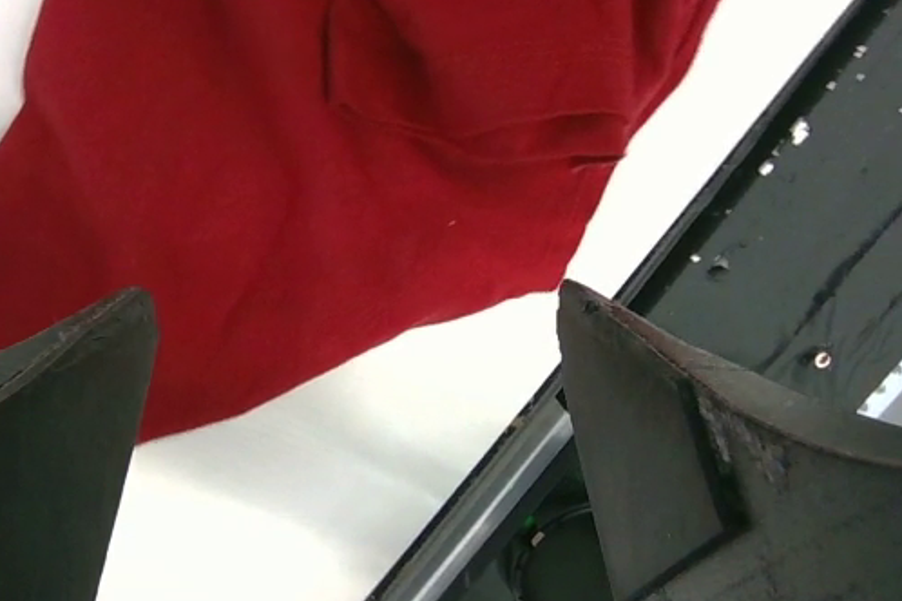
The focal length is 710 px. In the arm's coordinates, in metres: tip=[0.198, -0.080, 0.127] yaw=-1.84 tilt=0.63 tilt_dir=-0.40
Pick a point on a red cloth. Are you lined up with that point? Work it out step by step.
Red cloth: pixel (364, 26)
Where the gripper would land if lowered vertically: (333, 216)
Gap right in the picture ≈ 0.011 m
Gap up in the picture ≈ 0.058 m
Picture right, in the arm's axes = (cos(yaw), sin(yaw)) = (cos(-1.84), sin(-1.84)) = (-0.266, -0.964)
Picture up, in the arm's axes = (-sin(yaw), cos(yaw)) = (0.964, -0.266)
Move = gap right · picture right + gap up · picture up = 0.011 · (-0.266, -0.964) + 0.058 · (0.964, -0.266) = (0.053, -0.026) m
Target = tip + move = (0.198, -0.080) + (0.053, -0.026) = (0.251, -0.106) m
Length of the move = √(0.053² + (-0.026)²) = 0.059 m
Lined up (within 0.02 m)? 0.059 ≥ 0.02, so no
